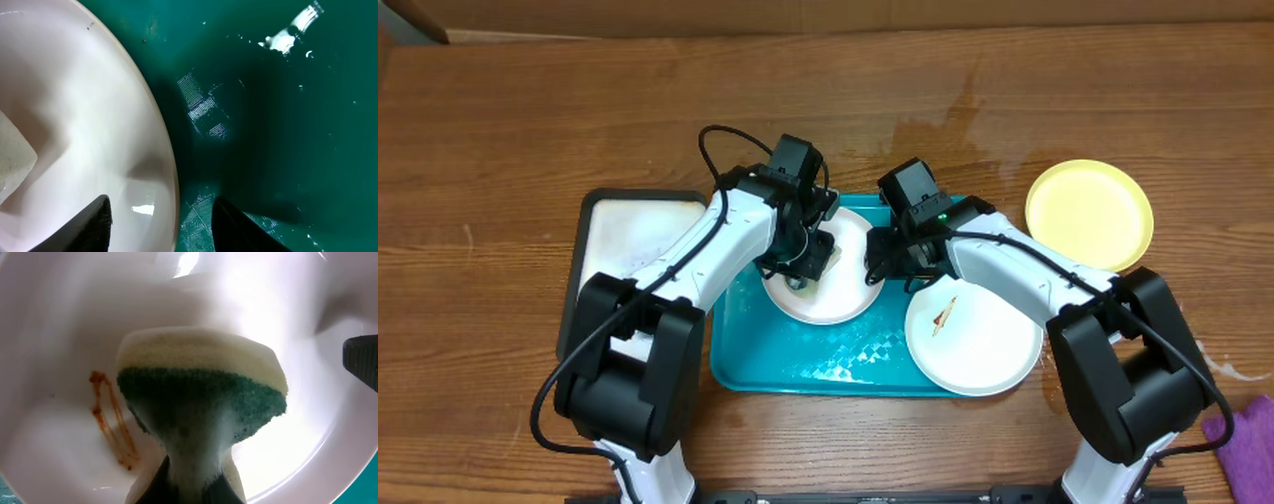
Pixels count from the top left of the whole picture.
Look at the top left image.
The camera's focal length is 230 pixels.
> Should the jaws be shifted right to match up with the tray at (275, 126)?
Yes
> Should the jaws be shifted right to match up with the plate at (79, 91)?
No
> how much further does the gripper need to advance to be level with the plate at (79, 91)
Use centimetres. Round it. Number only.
4
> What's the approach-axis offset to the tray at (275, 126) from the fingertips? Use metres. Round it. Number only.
0.01
